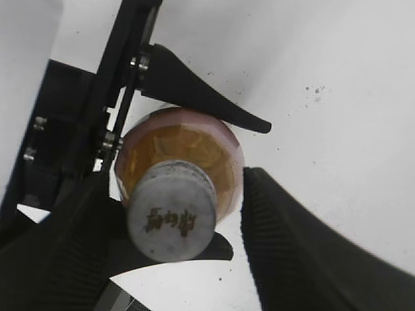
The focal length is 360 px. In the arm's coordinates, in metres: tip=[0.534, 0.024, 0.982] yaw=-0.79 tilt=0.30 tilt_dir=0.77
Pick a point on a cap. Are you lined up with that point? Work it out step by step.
Cap: at (170, 220)
Where the gripper would land: (178, 197)
Offset right in the picture ≈ -0.003 m
Offset up in the picture ≈ -0.007 m
Picture right, in the arm's axes = (cos(yaw), sin(yaw)) = (cos(-0.79), sin(-0.79)) = (0.704, -0.710)
Picture up, in the arm's axes = (-sin(yaw), cos(yaw)) = (0.710, 0.704)
Move = offset right × picture right + offset up × picture up = -0.003 × (0.704, -0.710) + (-0.007) × (0.710, 0.704) = (-0.007, -0.003) m
Goal = tip + move = (0.534, 0.024) + (-0.007, -0.003) = (0.527, 0.021) m
Length of the move = √((-0.007)² + (-0.003)²) = 0.008 m
Lined up (within 0.02 m)? 0.008 < 0.02, so yes
